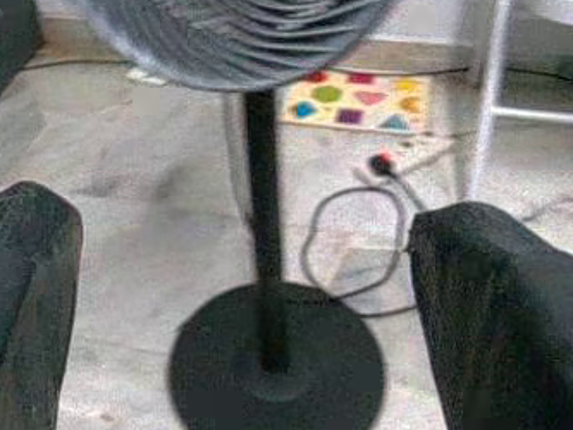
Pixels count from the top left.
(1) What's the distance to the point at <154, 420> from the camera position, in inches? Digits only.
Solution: 36.1
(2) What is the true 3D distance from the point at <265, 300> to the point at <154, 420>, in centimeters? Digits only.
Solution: 23.7
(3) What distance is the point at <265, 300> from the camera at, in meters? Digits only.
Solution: 0.843
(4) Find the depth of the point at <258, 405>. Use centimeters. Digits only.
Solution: 91.3
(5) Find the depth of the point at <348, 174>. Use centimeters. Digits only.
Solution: 124.0
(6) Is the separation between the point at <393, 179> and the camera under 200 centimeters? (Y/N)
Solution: Y.
